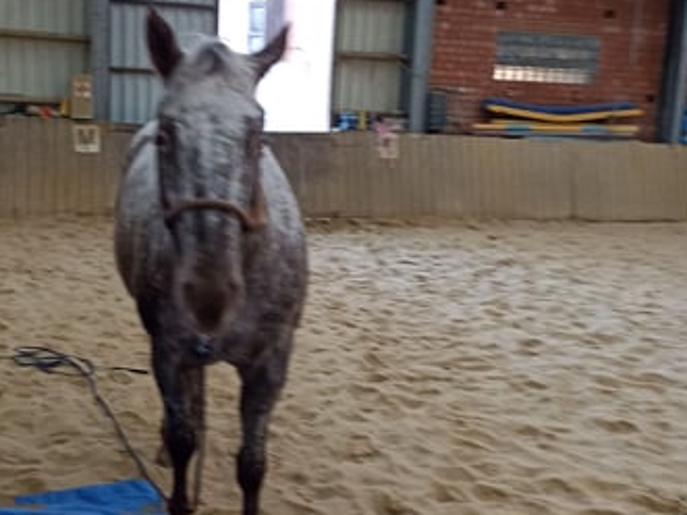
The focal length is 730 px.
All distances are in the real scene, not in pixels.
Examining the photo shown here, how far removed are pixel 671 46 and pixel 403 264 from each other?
10.4m

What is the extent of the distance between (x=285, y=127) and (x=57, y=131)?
472cm

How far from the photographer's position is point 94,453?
10.5 feet

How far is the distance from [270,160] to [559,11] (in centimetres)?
1371

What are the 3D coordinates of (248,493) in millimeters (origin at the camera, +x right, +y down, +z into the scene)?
(-327, 783, 2396)

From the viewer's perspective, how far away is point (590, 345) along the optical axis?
17.7 feet

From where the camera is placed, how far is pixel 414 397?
4165 mm

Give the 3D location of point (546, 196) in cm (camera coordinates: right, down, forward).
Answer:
(321, -99, 1250)

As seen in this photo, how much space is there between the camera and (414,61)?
13838 millimetres

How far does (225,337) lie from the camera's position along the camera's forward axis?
7.21 ft

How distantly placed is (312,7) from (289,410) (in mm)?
11101

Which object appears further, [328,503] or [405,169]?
[405,169]

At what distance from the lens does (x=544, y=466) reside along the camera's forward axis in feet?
11.1

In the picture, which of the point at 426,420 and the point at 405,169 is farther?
the point at 405,169

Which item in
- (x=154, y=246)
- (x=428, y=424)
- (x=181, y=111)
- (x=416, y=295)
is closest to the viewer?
(x=181, y=111)

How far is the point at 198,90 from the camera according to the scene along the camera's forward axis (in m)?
1.99

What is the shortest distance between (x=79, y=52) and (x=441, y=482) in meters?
10.9

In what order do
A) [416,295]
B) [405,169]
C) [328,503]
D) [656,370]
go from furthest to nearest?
1. [405,169]
2. [416,295]
3. [656,370]
4. [328,503]

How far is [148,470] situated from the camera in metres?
3.13

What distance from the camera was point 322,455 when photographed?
11.1 ft

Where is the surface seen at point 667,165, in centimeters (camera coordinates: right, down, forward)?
(534, -155, 1323)

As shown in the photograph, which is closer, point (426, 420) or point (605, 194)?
point (426, 420)

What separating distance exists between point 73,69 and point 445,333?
29.6ft
